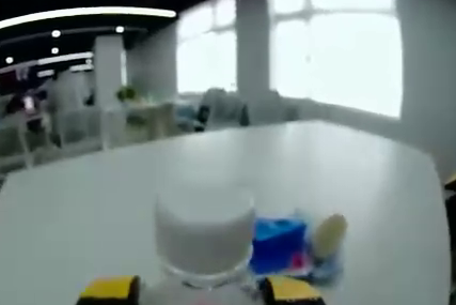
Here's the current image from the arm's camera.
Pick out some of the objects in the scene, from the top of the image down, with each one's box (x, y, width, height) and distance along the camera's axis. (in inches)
1. green potted plant: [116, 86, 22, 17]; 127.3 in
2. office chair: [200, 88, 49, 43]; 95.7 in
3. office chair: [247, 91, 49, 34]; 65.0 in
4. office chair: [58, 107, 45, 50]; 74.7 in
5. beige oval object: [311, 214, 36, 45]; 11.2 in
6. blue snack package: [250, 218, 56, 57]; 11.2 in

